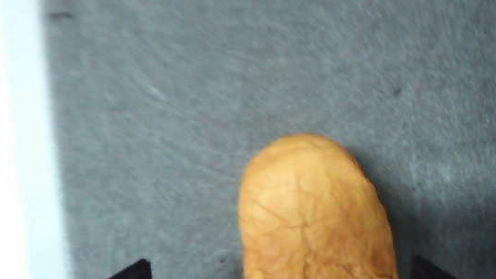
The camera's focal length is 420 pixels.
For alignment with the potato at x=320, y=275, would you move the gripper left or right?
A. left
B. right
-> B
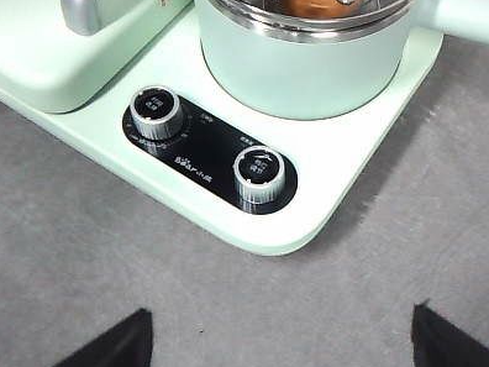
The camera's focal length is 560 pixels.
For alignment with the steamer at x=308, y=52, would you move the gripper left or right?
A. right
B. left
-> A
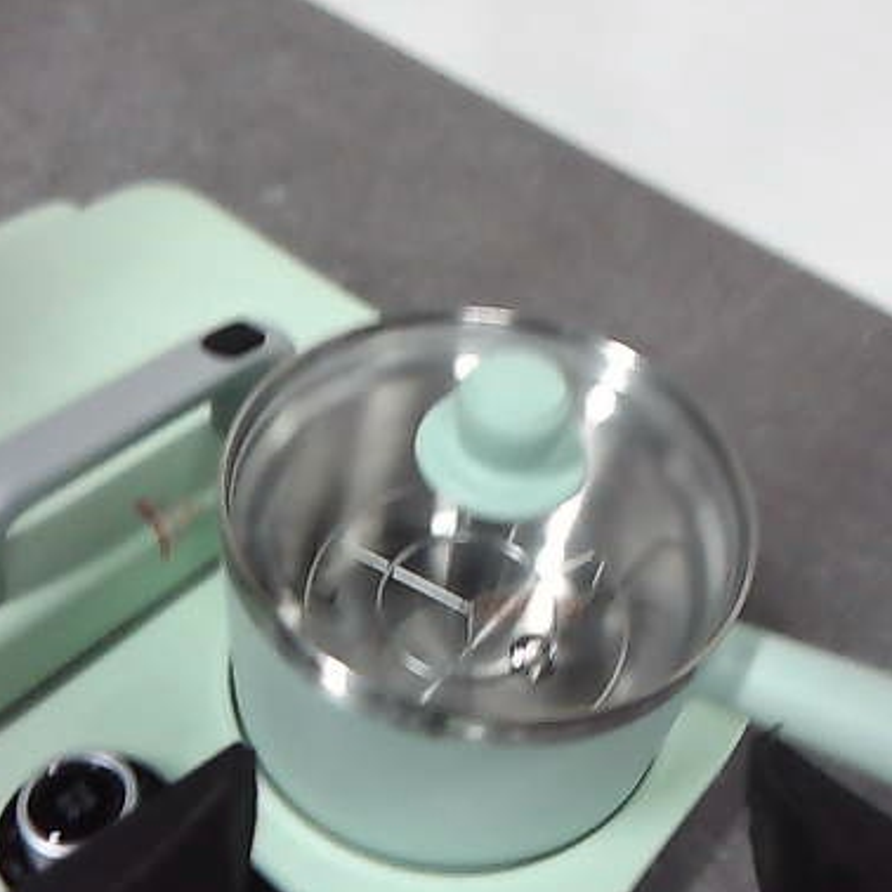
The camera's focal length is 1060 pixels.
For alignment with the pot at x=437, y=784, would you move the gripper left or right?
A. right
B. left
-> B
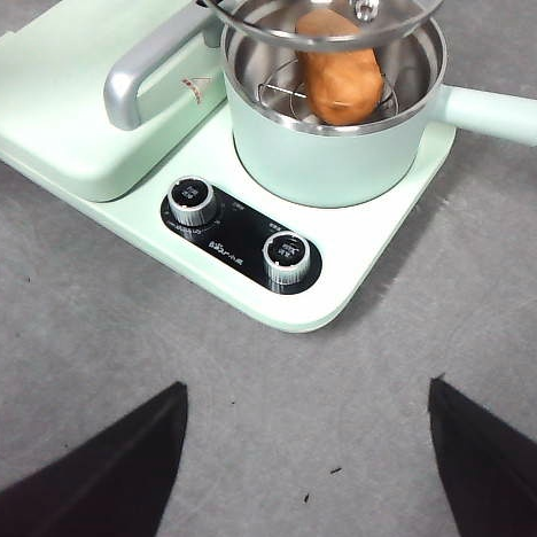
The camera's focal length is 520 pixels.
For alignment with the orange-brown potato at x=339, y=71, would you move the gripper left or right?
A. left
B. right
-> B
